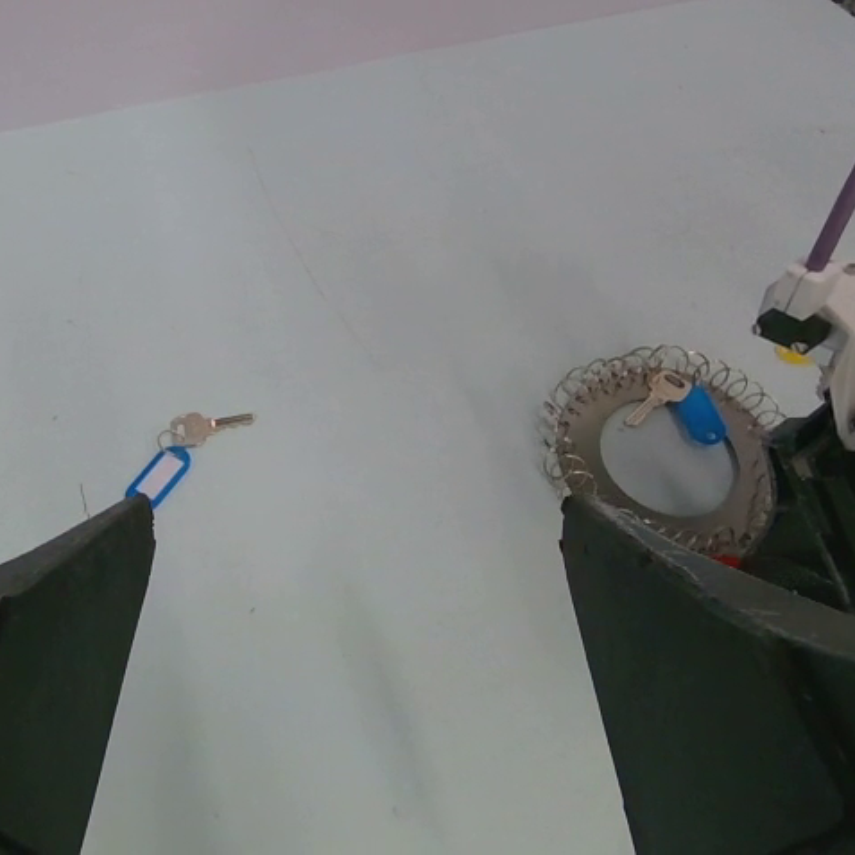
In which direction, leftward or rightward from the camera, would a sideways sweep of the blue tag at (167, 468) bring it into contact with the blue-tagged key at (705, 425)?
rightward
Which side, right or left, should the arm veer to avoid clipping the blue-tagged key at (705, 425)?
left
